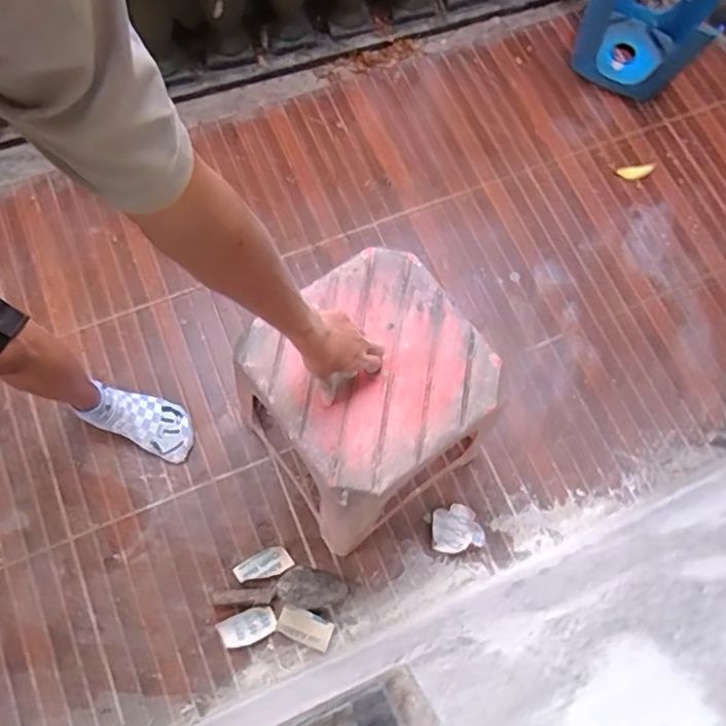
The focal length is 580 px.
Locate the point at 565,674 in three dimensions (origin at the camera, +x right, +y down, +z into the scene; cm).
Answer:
(19.9, 30.6, 57.4)

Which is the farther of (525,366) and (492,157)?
(492,157)

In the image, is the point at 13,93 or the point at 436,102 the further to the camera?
the point at 436,102

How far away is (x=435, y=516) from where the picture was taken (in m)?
1.120

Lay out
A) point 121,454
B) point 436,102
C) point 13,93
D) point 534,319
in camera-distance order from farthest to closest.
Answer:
point 436,102
point 534,319
point 121,454
point 13,93

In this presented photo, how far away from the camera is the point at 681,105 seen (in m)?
1.424

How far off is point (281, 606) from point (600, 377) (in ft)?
2.574

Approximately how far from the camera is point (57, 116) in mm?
271

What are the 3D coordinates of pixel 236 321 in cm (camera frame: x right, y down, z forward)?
(-27.3, -9.0, 125.4)

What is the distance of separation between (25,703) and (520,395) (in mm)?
1073

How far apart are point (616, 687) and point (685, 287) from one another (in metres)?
1.034

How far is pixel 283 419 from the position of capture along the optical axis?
721 mm

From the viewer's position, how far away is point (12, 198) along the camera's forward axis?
126.9cm

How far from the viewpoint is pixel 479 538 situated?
1.102m

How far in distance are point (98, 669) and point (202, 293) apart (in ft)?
2.387

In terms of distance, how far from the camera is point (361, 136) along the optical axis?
137.9 cm

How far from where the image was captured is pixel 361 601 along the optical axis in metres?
1.081

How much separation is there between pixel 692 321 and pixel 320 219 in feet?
2.774

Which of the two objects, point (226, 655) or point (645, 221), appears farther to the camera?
point (645, 221)

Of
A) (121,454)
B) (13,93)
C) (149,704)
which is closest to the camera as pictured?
(13,93)

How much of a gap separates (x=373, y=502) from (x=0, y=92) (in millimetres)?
559

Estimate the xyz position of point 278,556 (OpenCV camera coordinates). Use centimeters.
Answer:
(-15.9, 36.3, 109.1)

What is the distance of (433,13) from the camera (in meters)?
1.444
